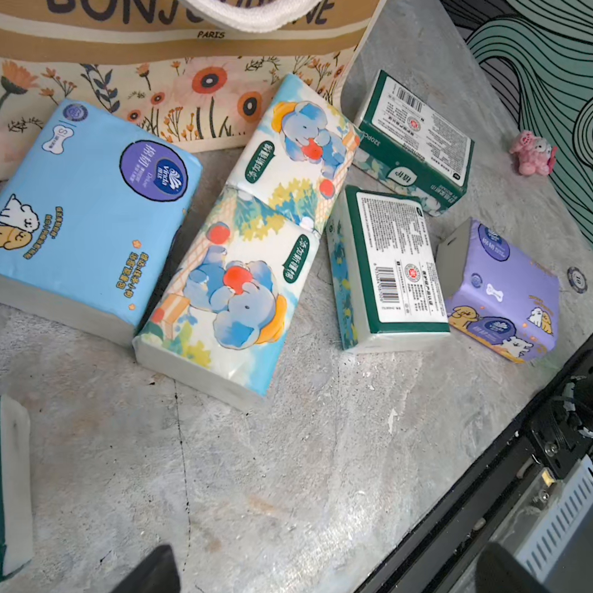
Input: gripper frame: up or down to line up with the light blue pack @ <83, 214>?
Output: up
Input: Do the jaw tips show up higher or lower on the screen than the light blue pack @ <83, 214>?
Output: Lower.
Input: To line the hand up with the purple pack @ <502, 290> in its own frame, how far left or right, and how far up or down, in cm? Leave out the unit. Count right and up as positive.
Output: (18.5, -4.4)
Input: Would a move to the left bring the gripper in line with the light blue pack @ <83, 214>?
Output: Yes.
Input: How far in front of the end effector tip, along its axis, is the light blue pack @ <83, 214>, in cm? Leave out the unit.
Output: 19.2
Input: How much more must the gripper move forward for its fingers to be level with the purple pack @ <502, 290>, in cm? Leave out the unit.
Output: 31.2
